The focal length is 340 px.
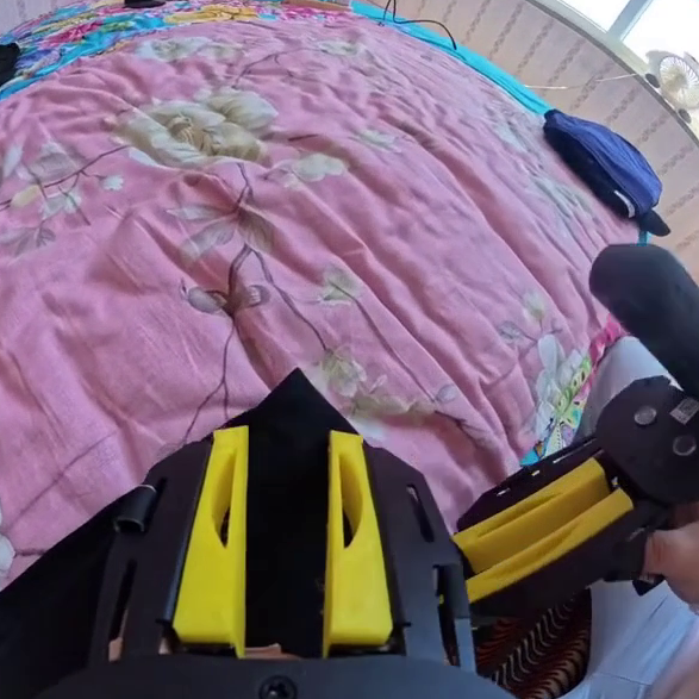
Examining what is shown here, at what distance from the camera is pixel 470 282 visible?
0.28 m

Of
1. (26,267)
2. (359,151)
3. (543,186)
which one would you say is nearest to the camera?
(26,267)

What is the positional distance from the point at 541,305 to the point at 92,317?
1.204 feet

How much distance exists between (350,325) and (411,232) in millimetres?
109

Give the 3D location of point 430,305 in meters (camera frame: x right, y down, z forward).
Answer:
(0.061, -0.034, 0.255)

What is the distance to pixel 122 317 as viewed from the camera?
181mm

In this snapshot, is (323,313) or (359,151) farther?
(359,151)

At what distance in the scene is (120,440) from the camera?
151mm

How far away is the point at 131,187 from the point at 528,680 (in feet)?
2.12

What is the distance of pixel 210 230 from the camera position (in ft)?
0.74

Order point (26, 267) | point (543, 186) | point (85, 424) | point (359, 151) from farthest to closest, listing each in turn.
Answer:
point (543, 186) > point (359, 151) > point (26, 267) > point (85, 424)

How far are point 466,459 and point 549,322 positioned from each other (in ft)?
0.57

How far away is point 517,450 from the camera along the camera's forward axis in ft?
0.79

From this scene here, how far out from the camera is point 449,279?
27.1cm

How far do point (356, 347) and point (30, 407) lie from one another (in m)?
0.21

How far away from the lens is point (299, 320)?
0.711 ft

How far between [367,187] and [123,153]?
231mm

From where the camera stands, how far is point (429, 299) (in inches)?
10.12

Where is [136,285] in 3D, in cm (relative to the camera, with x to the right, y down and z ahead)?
(-13.7, -4.9, 19.4)

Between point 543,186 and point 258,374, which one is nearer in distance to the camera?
point 258,374

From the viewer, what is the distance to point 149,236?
21.4cm

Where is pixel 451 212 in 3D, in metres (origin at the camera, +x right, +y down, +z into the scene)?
(0.097, -0.130, 0.305)

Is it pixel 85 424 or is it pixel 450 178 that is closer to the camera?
pixel 85 424
